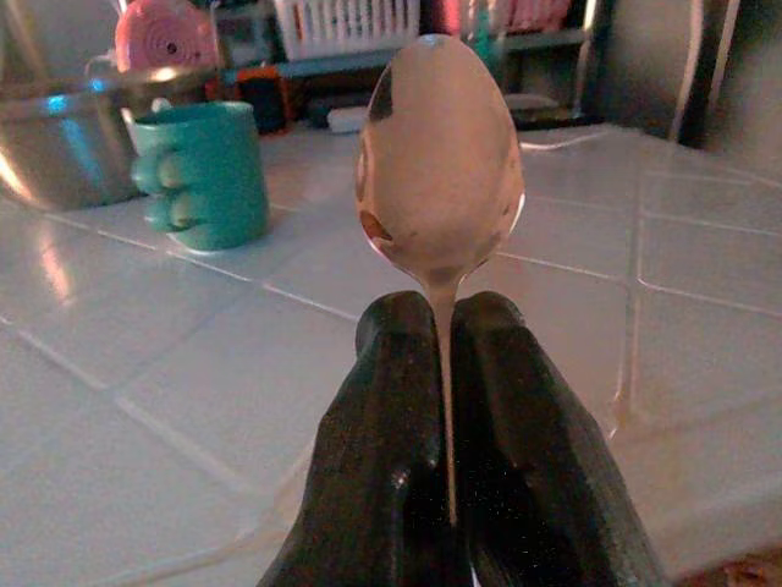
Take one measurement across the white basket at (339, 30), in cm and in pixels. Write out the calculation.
Physical size ~ 19.8 cm
Opposite edges: (281, 30), (417, 30)
Apparent size = 417 - 281 = 136 px
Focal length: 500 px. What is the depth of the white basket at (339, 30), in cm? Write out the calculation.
Depth = focal length * physical size / apparent size = 500 * 19.8 / 136 = 72.8 cm
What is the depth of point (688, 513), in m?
0.156
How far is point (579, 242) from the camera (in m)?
0.317
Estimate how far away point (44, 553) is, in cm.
15.7
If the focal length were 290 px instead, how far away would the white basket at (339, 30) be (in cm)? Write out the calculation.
Depth = focal length * physical size / apparent size = 290 * 19.8 / 136 = 42.2 cm
